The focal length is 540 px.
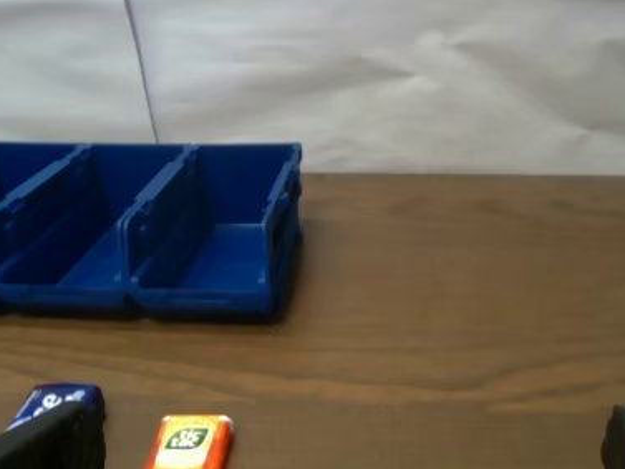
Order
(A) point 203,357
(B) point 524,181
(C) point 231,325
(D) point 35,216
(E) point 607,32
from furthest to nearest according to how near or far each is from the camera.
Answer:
(B) point 524,181 → (E) point 607,32 → (D) point 35,216 → (C) point 231,325 → (A) point 203,357

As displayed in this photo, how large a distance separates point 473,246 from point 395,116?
0.579 feet

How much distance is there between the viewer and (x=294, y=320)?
0.39 m

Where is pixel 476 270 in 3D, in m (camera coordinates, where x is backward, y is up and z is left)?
(-0.432, -0.030, -0.134)

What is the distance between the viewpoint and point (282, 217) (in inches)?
15.99

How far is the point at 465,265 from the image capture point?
1.435 ft

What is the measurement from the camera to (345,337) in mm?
373

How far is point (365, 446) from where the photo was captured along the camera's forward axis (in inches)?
11.49

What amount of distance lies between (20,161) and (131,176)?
0.10 meters

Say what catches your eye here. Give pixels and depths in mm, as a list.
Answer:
- white backdrop [496, 38]: 515 mm

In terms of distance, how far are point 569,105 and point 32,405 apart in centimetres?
52.5

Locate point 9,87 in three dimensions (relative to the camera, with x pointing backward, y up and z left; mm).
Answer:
(-620, 160, 328)

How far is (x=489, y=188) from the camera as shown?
560mm

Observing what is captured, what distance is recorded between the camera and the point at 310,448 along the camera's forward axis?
295 millimetres

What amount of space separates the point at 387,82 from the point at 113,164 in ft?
0.90

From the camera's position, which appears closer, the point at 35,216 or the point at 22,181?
the point at 35,216

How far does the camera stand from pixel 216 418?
30.0cm
